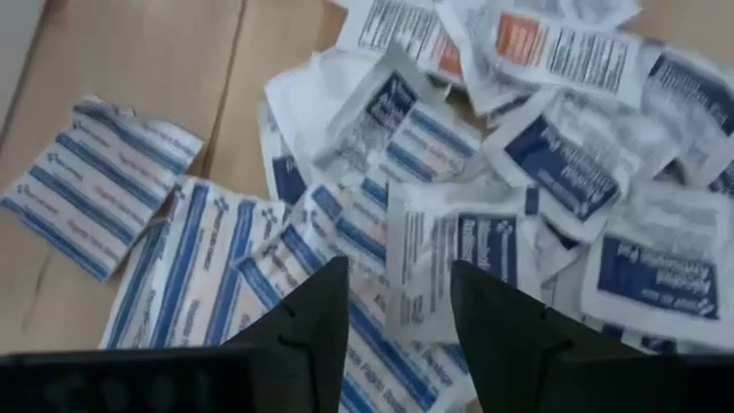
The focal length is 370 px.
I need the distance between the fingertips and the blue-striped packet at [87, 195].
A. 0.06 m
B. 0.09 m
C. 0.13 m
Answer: C.
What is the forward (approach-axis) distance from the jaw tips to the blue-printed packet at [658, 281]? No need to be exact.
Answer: 0.01 m
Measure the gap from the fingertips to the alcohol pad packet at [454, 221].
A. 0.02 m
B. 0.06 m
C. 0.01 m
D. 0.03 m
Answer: D.
